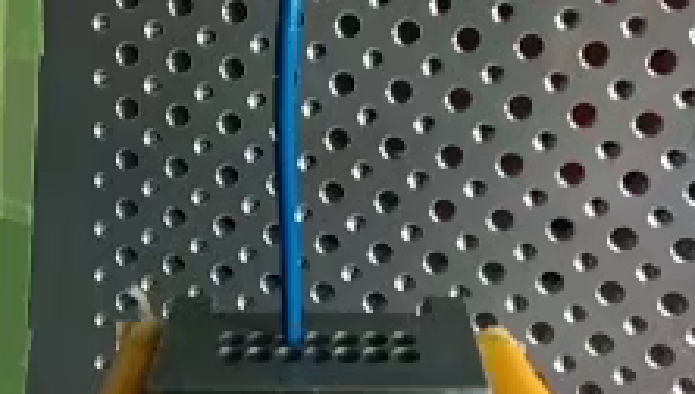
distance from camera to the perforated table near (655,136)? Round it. Estimated at 31cm.
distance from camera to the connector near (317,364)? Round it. Estimated at 12cm.
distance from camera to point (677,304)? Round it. Estimated at 33cm.
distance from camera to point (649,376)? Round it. Estimated at 34cm.
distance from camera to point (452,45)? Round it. Estimated at 31cm.
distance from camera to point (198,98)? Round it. Estimated at 34cm.
